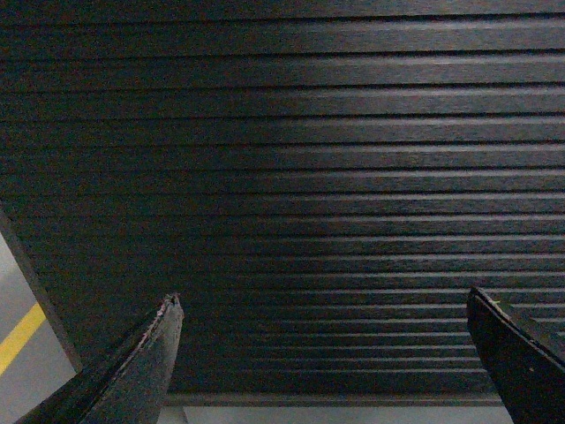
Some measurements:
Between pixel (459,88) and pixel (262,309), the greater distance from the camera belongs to pixel (262,309).
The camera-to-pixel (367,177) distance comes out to thirty-one centimetres.
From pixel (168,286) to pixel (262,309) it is ten centimetres.
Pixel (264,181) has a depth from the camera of thirty-one centimetres.
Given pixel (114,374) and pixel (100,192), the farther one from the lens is pixel (100,192).
